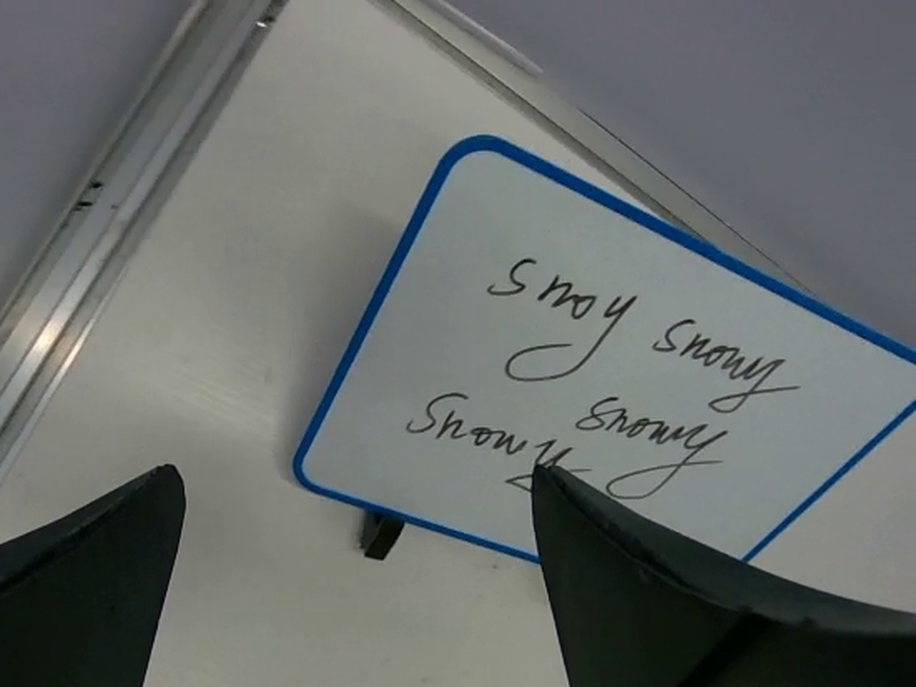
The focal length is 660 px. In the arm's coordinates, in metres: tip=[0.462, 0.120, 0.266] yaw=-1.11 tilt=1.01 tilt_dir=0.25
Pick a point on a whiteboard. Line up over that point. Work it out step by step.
Whiteboard: pixel (544, 325)
Where the gripper would land: (243, 470)
Error right in the image ≈ 0.129 m
Error up in the image ≈ 0.072 m
Image right, in the arm's axes = (cos(yaw), sin(yaw)) = (cos(-1.11), sin(-1.11)) = (0.445, -0.896)
Image up, in the arm's axes = (-sin(yaw), cos(yaw)) = (0.896, 0.445)
Move = error right × image right + error up × image up = 0.129 × (0.445, -0.896) + 0.072 × (0.896, 0.445) = (0.122, -0.084) m
New position = tip + move = (0.462, 0.120) + (0.122, -0.084) = (0.584, 0.036) m
Distance to move = √(0.122² + (-0.084)²) = 0.148 m
Lined up before the move (within 0.02 m)? 0.148 ≥ 0.02, so no
